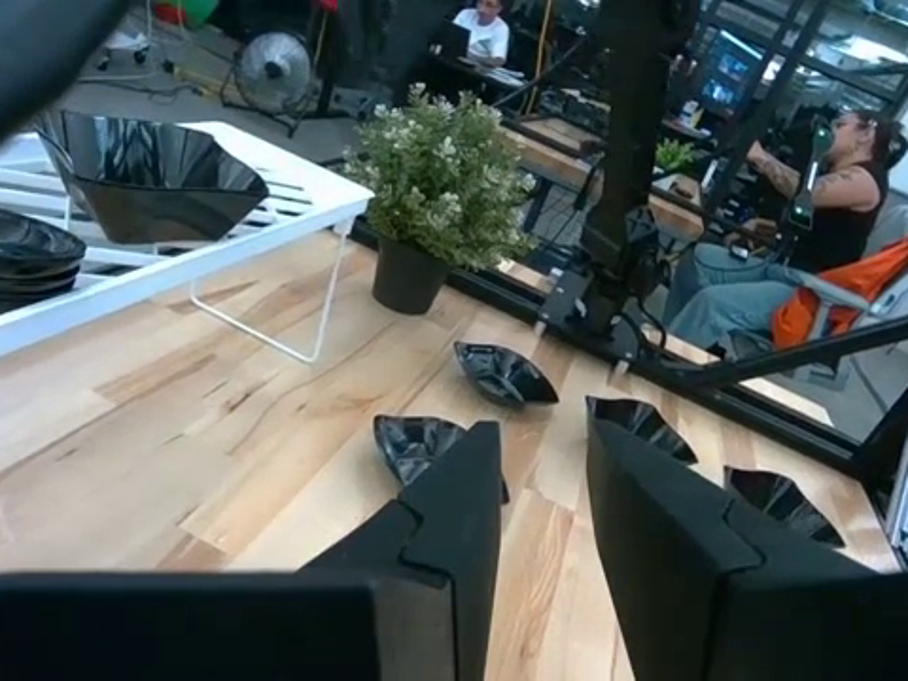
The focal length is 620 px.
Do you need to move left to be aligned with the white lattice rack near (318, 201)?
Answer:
Yes.
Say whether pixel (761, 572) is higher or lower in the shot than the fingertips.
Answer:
Lower.
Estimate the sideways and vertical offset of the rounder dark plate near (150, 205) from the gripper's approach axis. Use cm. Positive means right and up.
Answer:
-16.6, 2.1
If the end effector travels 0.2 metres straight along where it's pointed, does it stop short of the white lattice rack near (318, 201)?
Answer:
Yes.
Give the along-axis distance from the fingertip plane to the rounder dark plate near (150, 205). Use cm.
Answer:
18.5
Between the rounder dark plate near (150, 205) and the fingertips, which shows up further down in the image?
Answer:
The fingertips.
